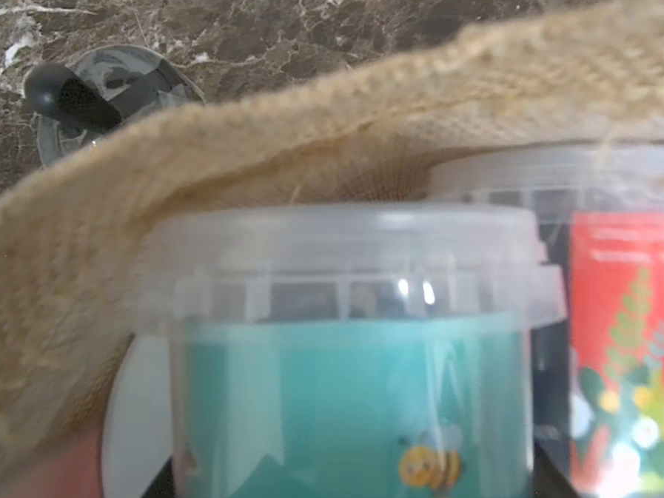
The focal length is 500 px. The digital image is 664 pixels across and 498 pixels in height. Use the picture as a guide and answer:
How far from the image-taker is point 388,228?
0.064m

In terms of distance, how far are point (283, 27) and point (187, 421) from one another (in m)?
0.277

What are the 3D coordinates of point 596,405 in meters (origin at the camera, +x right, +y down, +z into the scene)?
(0.052, 0.028, 0.099)

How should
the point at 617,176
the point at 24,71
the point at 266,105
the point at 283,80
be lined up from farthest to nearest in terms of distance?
the point at 24,71
the point at 283,80
the point at 617,176
the point at 266,105

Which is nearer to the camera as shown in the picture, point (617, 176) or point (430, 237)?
point (430, 237)

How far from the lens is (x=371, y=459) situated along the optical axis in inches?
2.52

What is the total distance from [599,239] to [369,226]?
59 mm

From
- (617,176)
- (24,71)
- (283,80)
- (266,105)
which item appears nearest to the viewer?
(266,105)

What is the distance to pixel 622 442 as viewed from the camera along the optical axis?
0.325 feet

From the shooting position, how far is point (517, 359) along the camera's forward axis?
0.073 meters

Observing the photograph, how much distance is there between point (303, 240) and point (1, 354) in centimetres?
4.4

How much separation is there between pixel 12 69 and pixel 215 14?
139mm

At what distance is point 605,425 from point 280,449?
6.9 cm

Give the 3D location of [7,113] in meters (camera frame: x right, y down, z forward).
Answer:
(-0.208, -0.083, 0.323)

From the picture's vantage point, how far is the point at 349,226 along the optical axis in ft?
0.208

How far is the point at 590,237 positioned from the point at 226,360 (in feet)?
0.241

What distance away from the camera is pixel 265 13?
305 mm

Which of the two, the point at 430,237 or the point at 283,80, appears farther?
the point at 283,80

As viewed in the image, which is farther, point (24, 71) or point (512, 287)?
point (24, 71)

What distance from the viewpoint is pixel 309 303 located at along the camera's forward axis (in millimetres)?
64

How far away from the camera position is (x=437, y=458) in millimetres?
65

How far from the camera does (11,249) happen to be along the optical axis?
2.29 inches

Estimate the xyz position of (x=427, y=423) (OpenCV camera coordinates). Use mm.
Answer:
(12, 20, 65)
